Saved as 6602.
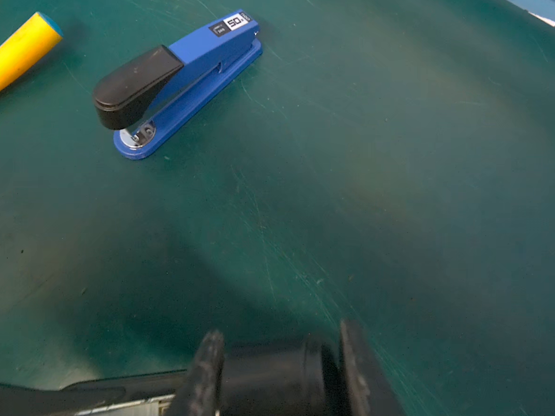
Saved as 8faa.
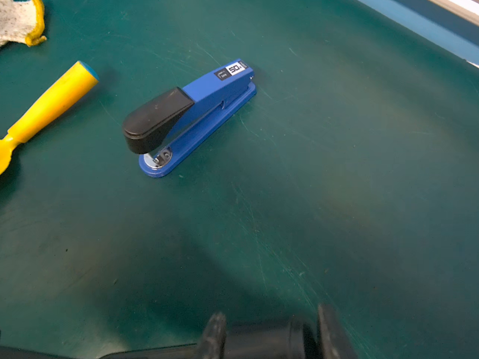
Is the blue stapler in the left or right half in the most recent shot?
left

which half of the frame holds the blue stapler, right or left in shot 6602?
left

